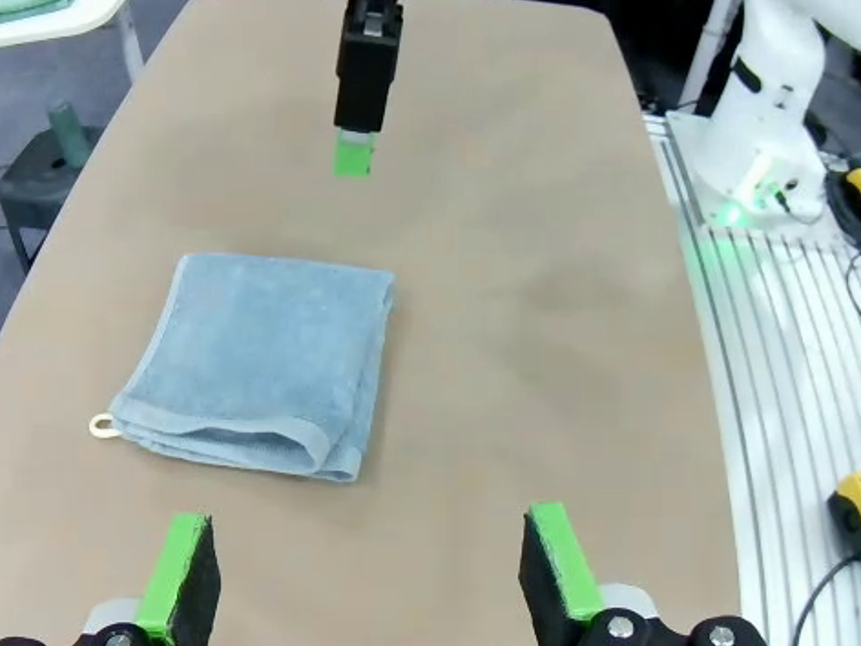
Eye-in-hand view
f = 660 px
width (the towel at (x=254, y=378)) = 18.1 centimetres
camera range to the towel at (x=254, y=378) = 49.0 centimetres
